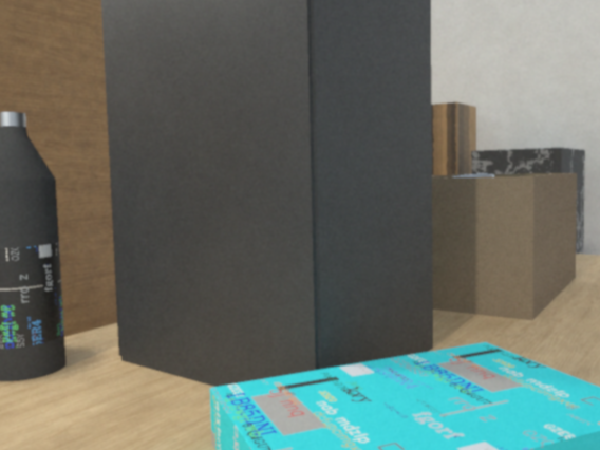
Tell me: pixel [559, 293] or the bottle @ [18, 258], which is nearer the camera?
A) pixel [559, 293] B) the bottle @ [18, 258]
B) the bottle @ [18, 258]
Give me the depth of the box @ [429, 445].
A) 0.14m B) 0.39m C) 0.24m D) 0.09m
B) 0.39m
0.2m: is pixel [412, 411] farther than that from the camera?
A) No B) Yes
B) Yes
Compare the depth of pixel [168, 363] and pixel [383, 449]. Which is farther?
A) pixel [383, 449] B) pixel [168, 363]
B) pixel [168, 363]
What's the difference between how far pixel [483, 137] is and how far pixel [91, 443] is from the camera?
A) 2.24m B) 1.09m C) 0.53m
A) 2.24m
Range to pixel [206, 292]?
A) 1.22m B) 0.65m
B) 0.65m
